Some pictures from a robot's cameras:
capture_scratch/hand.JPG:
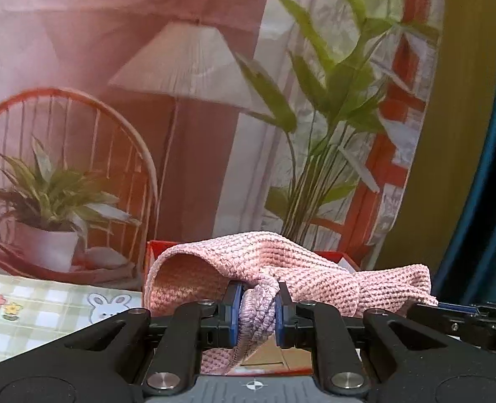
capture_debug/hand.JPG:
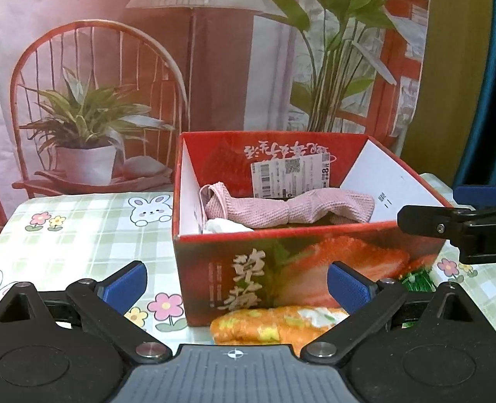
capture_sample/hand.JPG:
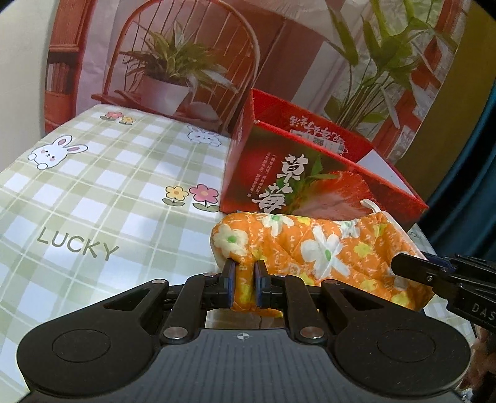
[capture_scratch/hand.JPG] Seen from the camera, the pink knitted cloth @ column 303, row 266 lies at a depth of 17 centimeters.
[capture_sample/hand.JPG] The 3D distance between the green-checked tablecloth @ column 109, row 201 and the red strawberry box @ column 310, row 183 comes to 24 centimeters.
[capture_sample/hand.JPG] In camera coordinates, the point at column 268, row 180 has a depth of 27 centimeters.
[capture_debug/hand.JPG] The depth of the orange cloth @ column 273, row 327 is 21 centimeters.
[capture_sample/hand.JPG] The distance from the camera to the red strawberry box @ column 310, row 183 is 26 centimeters.
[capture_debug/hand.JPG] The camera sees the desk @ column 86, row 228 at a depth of 40 centimeters.
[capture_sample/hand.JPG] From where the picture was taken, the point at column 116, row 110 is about 42 centimeters away.
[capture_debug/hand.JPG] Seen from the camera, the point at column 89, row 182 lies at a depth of 54 centimeters.
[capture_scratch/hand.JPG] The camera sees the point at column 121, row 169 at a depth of 49 centimeters.
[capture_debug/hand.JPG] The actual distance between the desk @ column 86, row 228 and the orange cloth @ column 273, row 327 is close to 33 centimeters.
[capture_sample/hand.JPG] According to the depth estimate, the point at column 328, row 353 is 5 centimeters from the camera.
